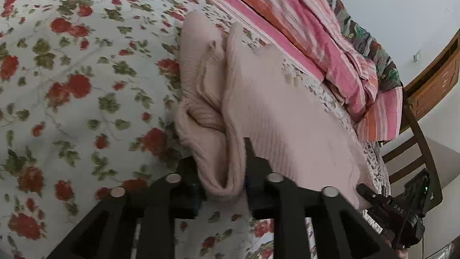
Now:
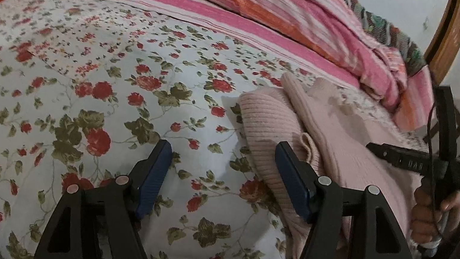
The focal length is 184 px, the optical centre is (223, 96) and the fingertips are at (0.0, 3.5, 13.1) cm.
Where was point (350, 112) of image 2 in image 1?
[294, 83]
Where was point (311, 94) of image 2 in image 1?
[255, 51]
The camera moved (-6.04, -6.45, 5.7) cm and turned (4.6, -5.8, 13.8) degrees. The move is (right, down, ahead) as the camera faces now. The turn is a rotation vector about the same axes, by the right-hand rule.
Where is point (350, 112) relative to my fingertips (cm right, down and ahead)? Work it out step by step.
In image 1: (294, 83)
Lens distortion: too large to triangulate
Depth ≈ 25.5 cm
Right of the camera ≈ 21.3 cm
Down from the camera ≈ 2.7 cm
Offset = (right, down, depth) − fingertips = (21.3, 2.7, 25.5) − (0.0, 3.5, 13.1) = (21.3, -0.8, 12.4) cm
Between the fingers? no
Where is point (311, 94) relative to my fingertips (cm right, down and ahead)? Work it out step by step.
In image 1: (255, 51)
Lens distortion: too large to triangulate
Depth ≈ 24.5 cm
Right of the camera ≈ 12.8 cm
Down from the camera ≈ -0.3 cm
Offset = (right, down, depth) − fingertips = (12.8, -0.3, 24.5) − (0.0, 3.5, 13.1) = (12.8, -3.8, 11.4) cm
Between the fingers? no
